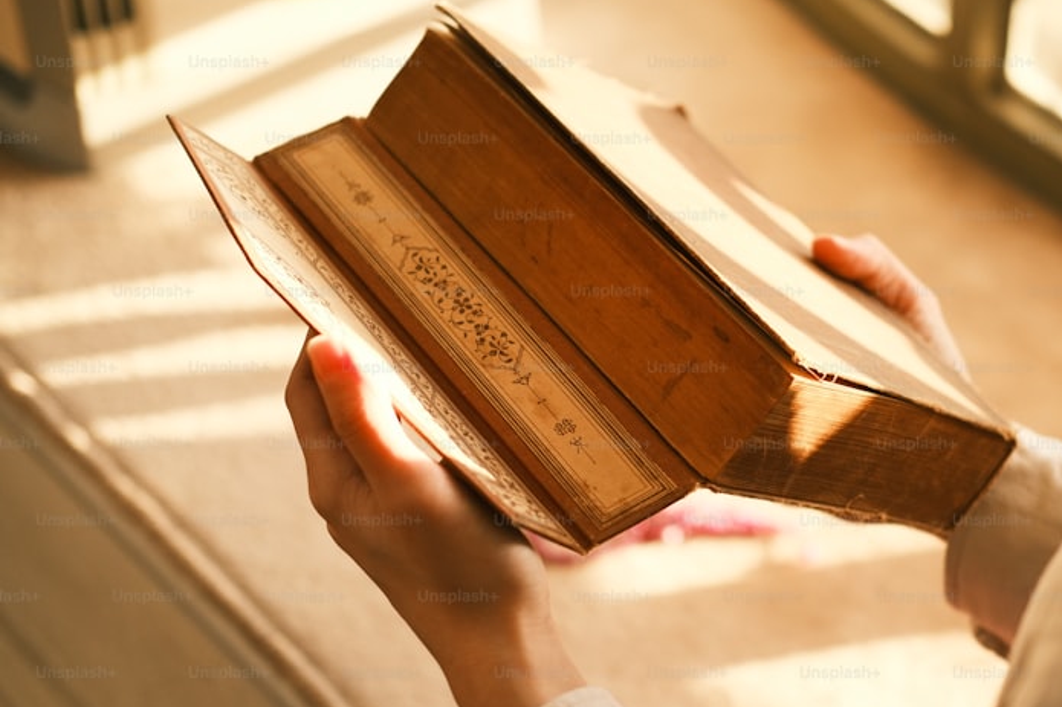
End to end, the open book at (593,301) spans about 30 centimeters.
